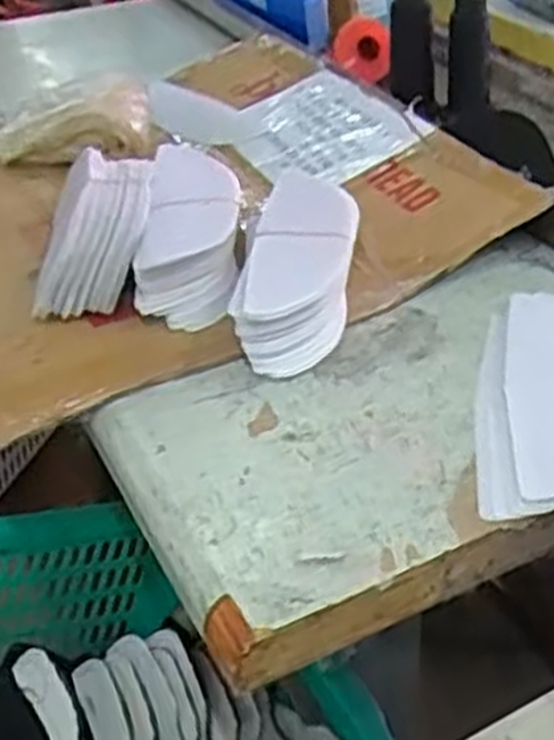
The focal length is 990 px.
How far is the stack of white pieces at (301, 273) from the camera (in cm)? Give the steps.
Endpoints: (328, 183), (268, 376)
Physical size: about 16.1 cm
Apparent size = sqrt((328 - 268)^2 + (376 - 183)^2) = 202 px
Depth = focal length * physical size / apparent size = 990 * 16.1 / 202 = 78.9 cm
